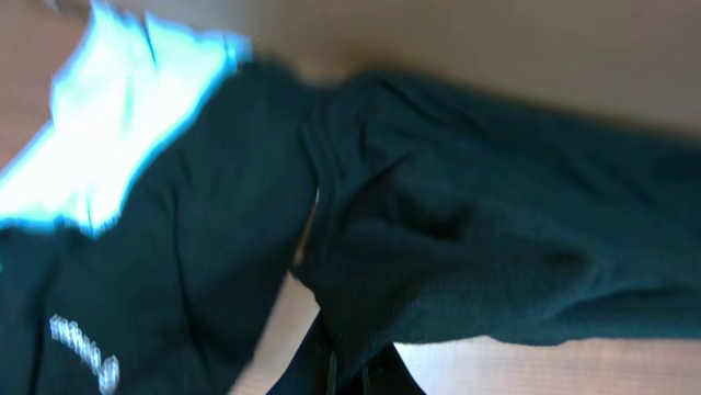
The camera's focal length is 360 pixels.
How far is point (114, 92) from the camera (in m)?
0.438
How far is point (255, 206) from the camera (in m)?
0.415
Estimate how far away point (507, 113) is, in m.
0.422
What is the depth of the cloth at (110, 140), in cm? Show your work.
Real span ~ 26.9 cm
Opposite edges: (68, 222), (173, 23)
Span in pixels = sqrt((173 - 68)**2 + (222 - 23)**2) = 225 px
Depth = focal length * real span / span in pixels = 360 * 26.9 / 225 = 43.0 cm
